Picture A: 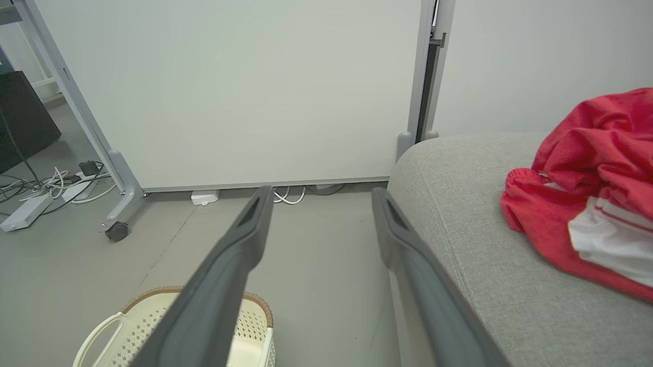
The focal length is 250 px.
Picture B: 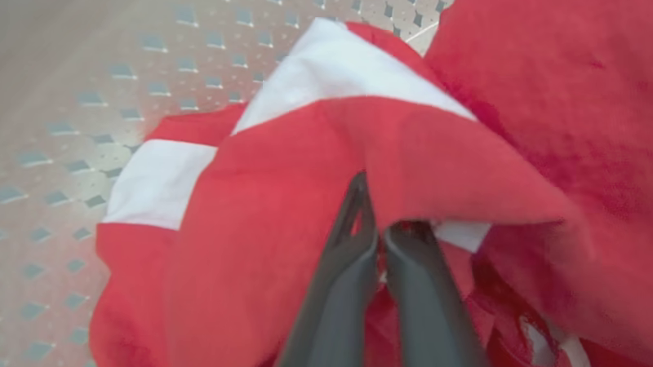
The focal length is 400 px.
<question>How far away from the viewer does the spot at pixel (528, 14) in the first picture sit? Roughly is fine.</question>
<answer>About 557 mm</answer>
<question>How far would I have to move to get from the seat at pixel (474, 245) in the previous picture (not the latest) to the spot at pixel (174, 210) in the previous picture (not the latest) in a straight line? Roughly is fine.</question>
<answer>About 960 mm</answer>
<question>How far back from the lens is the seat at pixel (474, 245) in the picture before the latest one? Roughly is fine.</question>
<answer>About 264 mm</answer>
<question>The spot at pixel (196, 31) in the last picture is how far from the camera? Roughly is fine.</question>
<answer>About 126 mm</answer>
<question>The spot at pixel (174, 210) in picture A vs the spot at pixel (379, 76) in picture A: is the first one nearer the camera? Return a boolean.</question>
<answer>False</answer>
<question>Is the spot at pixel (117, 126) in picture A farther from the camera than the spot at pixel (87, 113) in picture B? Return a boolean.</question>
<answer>True</answer>
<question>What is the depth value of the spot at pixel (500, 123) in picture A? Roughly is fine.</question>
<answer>About 723 mm</answer>
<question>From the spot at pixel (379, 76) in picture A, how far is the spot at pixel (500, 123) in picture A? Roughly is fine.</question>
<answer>About 399 mm</answer>
